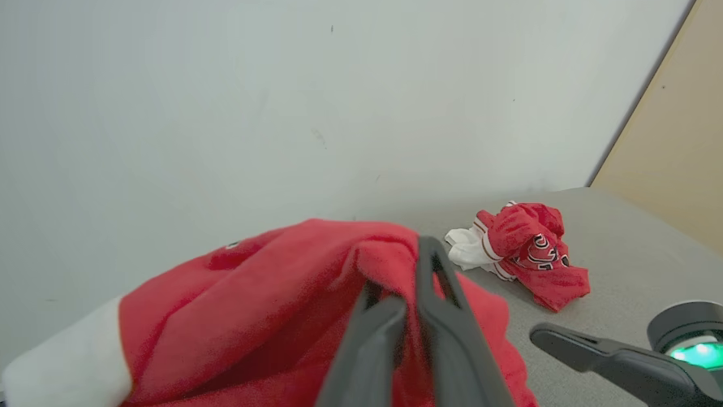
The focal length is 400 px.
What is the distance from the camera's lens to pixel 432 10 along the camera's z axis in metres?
0.678

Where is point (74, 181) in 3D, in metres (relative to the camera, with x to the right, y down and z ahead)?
(-0.335, -0.025, 0.489)

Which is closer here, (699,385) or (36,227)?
(699,385)

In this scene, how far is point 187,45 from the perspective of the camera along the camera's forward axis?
1.605 feet

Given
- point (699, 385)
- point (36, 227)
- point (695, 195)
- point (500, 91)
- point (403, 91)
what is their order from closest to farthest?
point (699, 385) → point (36, 227) → point (403, 91) → point (500, 91) → point (695, 195)

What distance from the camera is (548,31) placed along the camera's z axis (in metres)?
0.905

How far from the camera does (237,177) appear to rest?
0.618 meters

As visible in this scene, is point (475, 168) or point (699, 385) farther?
point (475, 168)

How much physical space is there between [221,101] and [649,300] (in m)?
0.731

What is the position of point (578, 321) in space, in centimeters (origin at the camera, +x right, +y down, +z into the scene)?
(30.6, 16.6, 52.3)

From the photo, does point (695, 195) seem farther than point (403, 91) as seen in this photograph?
Yes

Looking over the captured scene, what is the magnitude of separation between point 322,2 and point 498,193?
812mm

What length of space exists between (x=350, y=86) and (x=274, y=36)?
0.153 m

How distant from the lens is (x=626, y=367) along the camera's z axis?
143mm

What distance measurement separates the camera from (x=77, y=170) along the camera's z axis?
0.486 m

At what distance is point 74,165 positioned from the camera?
481 millimetres

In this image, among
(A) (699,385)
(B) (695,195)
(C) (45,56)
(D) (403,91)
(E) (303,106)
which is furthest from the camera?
(B) (695,195)

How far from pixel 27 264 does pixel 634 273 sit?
92.6cm

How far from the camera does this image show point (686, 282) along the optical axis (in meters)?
0.687

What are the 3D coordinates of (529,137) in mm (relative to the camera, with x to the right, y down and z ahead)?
(489, -193, 1117)

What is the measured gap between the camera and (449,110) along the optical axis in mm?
842

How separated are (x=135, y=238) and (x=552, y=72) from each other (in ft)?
3.306

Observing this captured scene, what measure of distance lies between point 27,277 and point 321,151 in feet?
1.402
